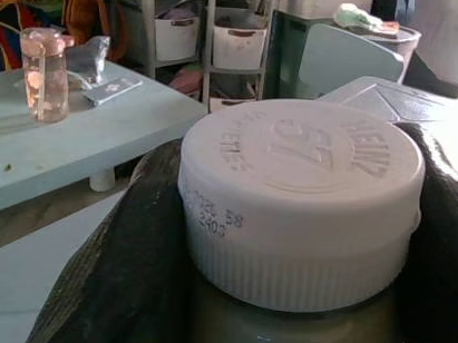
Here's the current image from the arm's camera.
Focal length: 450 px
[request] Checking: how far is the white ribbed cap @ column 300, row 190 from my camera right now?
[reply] roughly 5.8 cm
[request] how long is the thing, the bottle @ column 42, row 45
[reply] roughly 18.3 cm
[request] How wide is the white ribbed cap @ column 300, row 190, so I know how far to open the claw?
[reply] roughly 3.4 cm
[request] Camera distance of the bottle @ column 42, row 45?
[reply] roughly 85.3 cm
